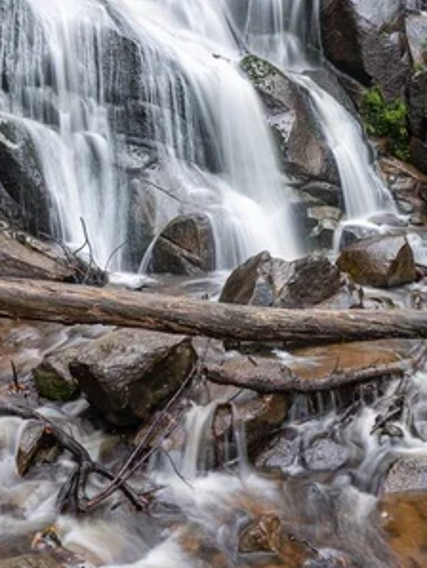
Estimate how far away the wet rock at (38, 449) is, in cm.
351.0
